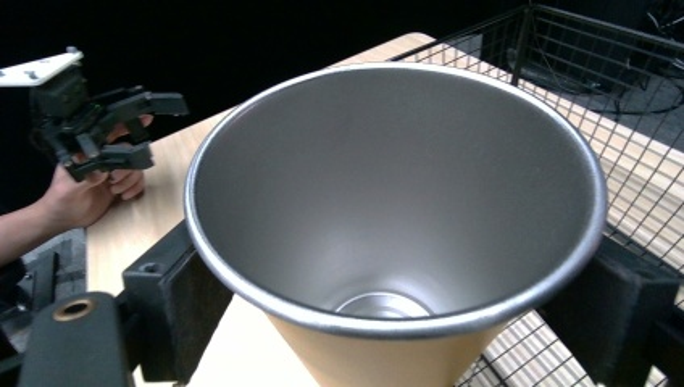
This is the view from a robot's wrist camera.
(1) How far does the surface at 325,213 sit from the surface at 37,268?
(a) 58.5cm
(b) 270.5cm
(c) 97.5cm
(d) 162.4cm
Solution: (d) 162.4cm
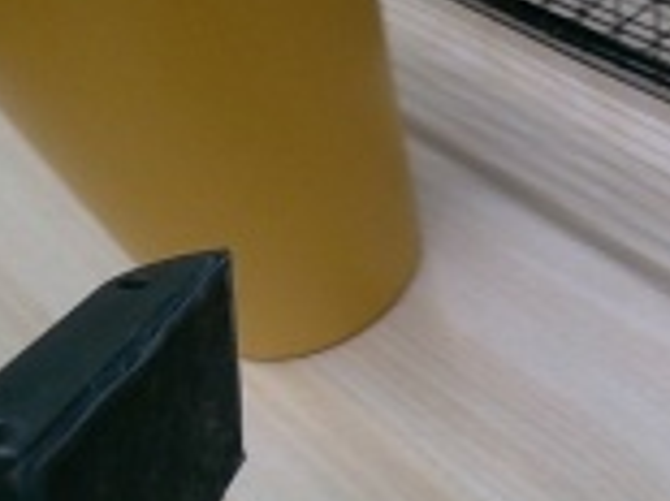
(2) How far does the surface at 144,416 sit from the cup at 153,15?
(a) 21.8cm
(b) 7.9cm
(c) 13.2cm
(d) 4.8cm
Solution: (b) 7.9cm
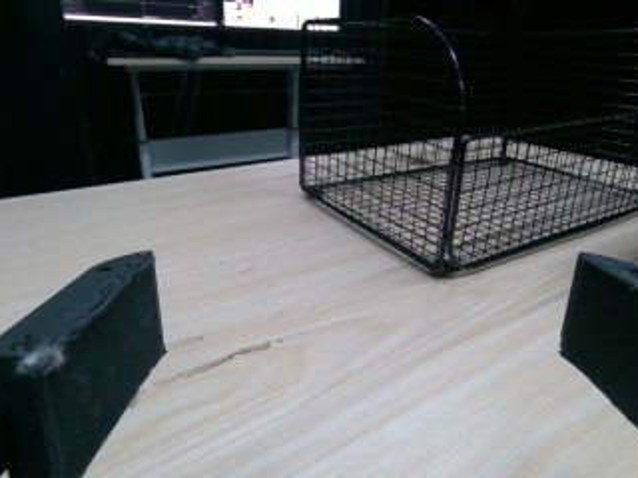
(3) How far does the surface at 148,216 sit from the surface at 24,172?
(a) 160.5cm
(b) 318.4cm
(c) 226.1cm
(d) 114.0cm
Solution: (a) 160.5cm
